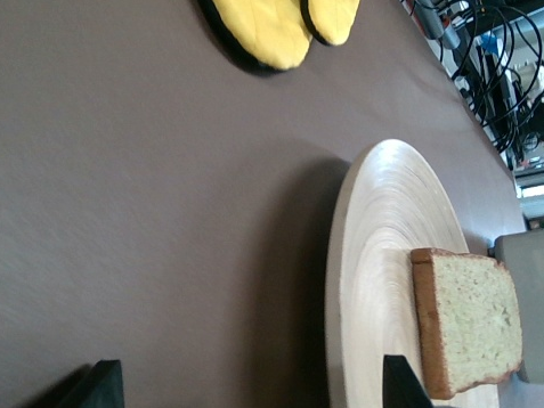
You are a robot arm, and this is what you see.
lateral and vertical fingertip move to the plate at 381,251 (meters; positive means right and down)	0.080, -0.012
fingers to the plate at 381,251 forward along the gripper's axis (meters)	0.149
